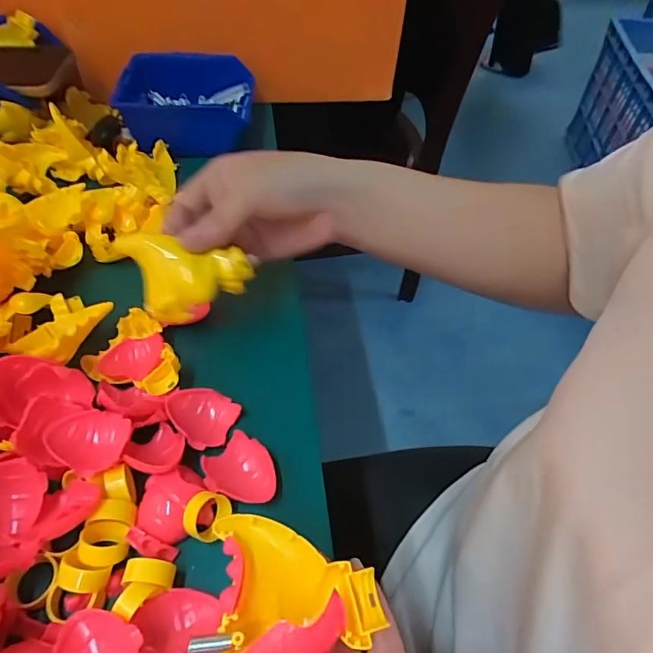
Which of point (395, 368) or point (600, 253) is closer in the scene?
point (600, 253)

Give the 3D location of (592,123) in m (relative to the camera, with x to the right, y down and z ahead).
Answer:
(1.000, -0.763, 1.798)

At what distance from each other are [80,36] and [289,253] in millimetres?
427

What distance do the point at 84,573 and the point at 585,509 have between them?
0.768 feet

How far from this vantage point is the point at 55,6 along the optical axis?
0.50 metres

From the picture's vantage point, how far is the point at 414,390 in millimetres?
1167

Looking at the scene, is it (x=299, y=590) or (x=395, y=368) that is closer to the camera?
(x=299, y=590)

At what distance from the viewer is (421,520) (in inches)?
17.17

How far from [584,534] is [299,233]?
228mm

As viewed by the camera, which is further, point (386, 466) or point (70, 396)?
point (386, 466)

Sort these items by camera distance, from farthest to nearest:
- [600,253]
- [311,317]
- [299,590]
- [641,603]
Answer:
[311,317]
[600,253]
[299,590]
[641,603]

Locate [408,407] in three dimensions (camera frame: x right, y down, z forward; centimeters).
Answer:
(19.7, 19.5, 115.2)

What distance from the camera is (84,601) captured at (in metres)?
0.24

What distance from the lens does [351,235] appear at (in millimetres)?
330

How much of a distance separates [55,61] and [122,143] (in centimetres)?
14.0

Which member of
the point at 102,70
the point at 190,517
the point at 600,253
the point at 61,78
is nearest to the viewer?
the point at 190,517

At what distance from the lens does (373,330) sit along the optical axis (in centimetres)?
115.9

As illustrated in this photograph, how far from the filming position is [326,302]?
44.25 inches

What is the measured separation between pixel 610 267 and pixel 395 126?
94.3 centimetres

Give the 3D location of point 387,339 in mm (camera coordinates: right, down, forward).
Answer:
(149, 32, 1168)

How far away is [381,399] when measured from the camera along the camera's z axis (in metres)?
1.16

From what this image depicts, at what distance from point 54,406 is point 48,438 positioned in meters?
0.02

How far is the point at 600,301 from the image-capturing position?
31.5 cm
